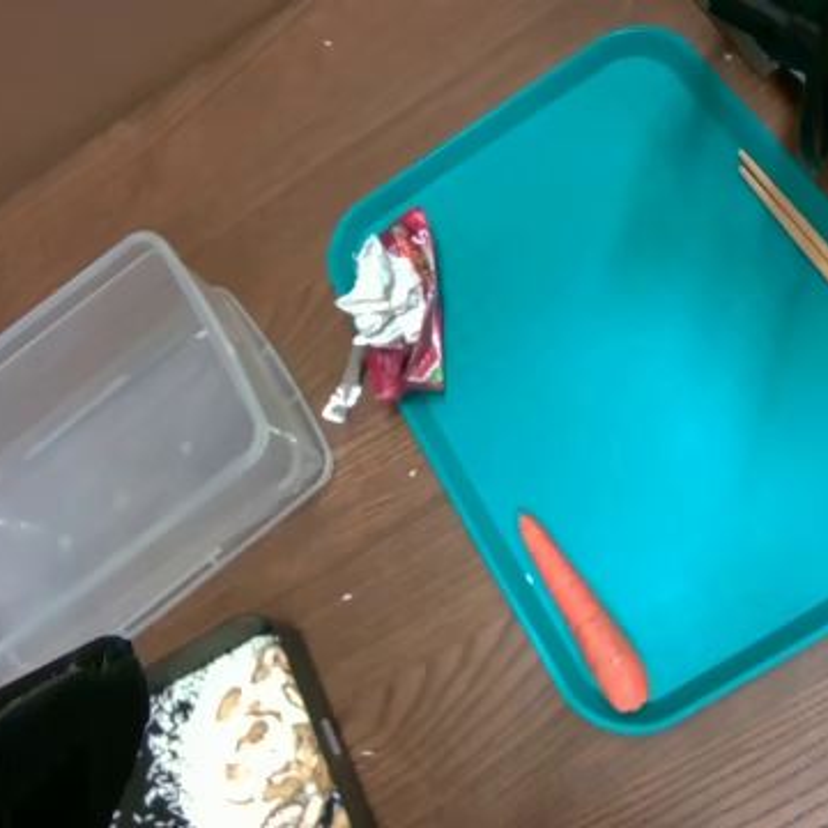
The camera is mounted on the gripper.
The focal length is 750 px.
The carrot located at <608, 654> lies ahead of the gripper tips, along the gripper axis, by 25.1 centimetres.
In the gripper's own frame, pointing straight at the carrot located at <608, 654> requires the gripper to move down.
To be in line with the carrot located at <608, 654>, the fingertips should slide 6.0 centimetres right.
